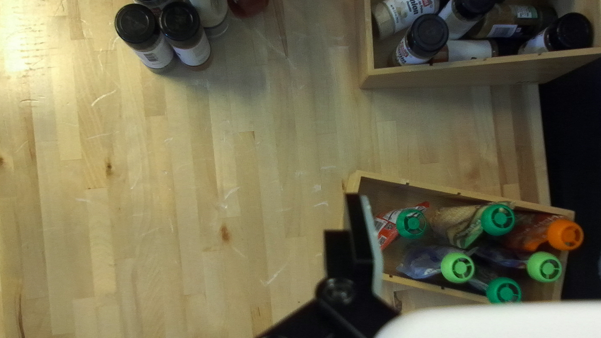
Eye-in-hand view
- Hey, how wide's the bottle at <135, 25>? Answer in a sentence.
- In reality, the bottle at <135, 25> is 1.5 in wide.
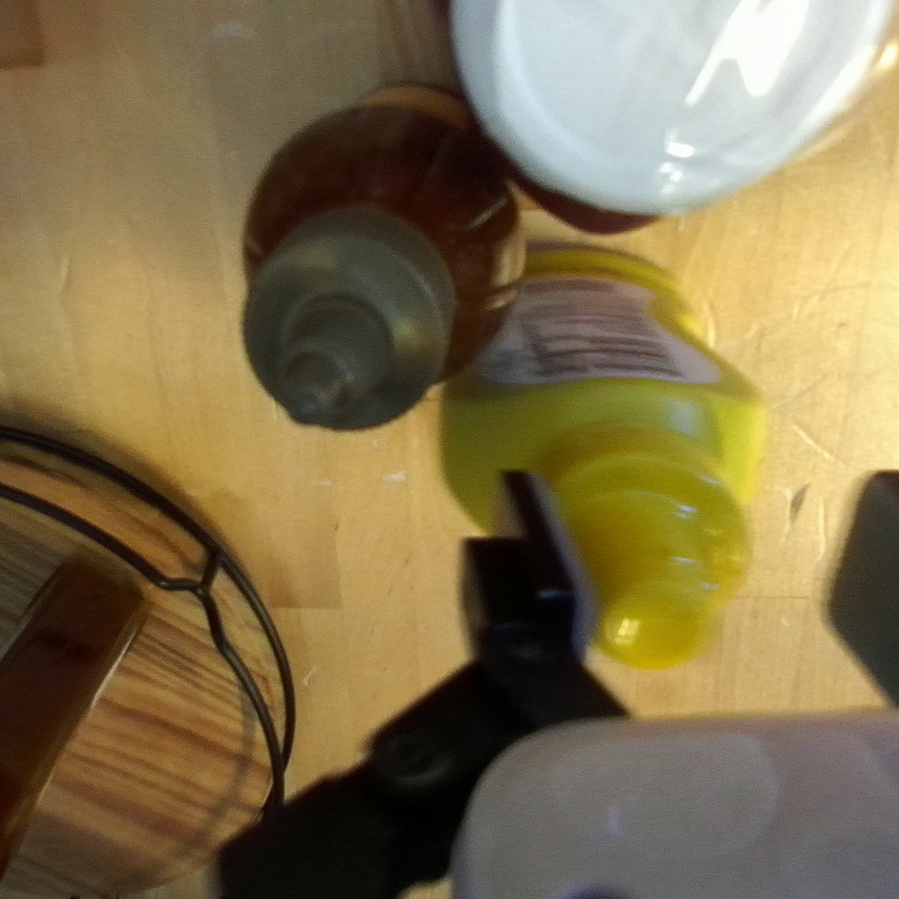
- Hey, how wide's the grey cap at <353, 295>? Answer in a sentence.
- In reality, the grey cap at <353, 295> is 1.3 in wide.
